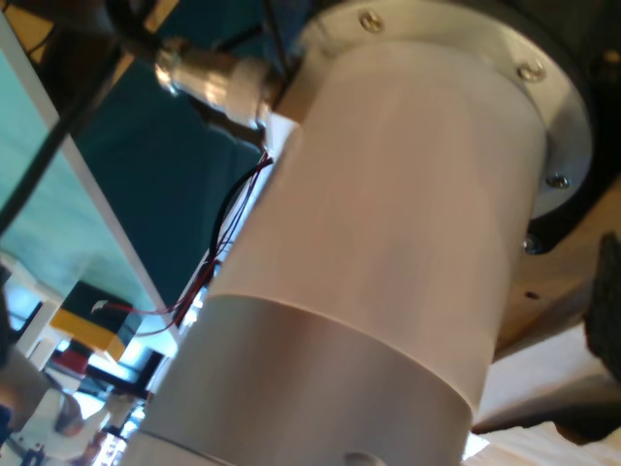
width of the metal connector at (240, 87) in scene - 2.0 centimeters
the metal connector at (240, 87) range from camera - 21.6 centimeters
